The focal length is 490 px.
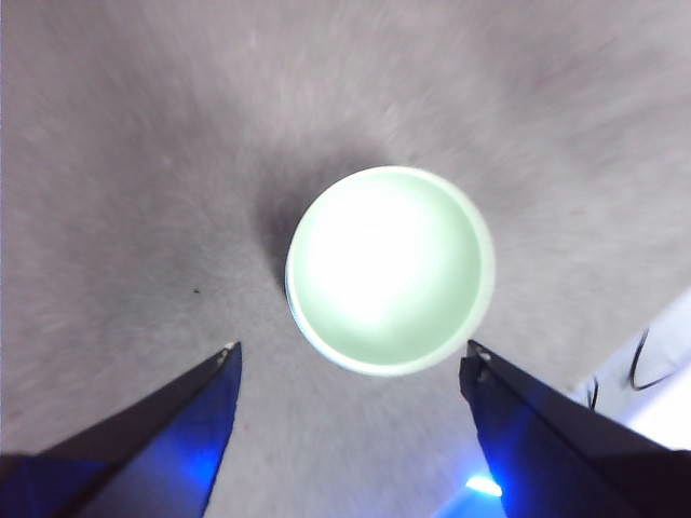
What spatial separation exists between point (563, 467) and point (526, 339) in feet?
1.306

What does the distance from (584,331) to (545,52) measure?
280 millimetres

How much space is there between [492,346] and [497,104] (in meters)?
0.231

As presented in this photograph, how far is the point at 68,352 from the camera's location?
0.356m

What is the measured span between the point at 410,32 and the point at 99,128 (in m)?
0.287

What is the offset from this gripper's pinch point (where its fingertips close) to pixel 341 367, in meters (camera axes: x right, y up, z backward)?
(-0.009, -0.061, -0.268)

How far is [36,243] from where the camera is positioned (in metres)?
0.365

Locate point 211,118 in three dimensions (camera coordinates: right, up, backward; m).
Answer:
(-0.119, 0.119, -0.412)

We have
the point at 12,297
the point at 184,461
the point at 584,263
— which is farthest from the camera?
the point at 584,263

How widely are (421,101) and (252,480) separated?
0.352 metres

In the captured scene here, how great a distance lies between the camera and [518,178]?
46.7cm

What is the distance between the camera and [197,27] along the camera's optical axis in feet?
1.389

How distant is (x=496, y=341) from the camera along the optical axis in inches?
17.06

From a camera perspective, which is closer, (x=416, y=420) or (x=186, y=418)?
(x=186, y=418)

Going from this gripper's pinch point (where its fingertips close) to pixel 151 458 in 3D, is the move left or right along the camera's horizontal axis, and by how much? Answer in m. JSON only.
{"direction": "left", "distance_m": 0.027}

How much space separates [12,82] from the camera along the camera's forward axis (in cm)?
38.2

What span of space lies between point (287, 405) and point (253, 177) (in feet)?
0.617

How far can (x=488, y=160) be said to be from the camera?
46.2 centimetres

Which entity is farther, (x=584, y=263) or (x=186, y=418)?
(x=584, y=263)

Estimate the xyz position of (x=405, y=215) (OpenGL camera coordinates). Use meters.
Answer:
(0.042, 0.036, -0.395)

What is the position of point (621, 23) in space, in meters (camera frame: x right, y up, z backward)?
(0.288, 0.255, -0.529)

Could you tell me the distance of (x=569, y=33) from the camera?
1.670 ft

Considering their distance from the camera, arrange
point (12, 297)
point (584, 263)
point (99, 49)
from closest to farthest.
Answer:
1. point (12, 297)
2. point (99, 49)
3. point (584, 263)

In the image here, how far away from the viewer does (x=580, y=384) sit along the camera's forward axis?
0.444 meters

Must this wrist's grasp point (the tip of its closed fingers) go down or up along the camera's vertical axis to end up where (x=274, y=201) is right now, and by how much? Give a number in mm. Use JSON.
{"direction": "up", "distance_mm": 76}

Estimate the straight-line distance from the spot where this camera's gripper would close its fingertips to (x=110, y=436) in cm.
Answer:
7.0

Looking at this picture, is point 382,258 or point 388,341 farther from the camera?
point 382,258
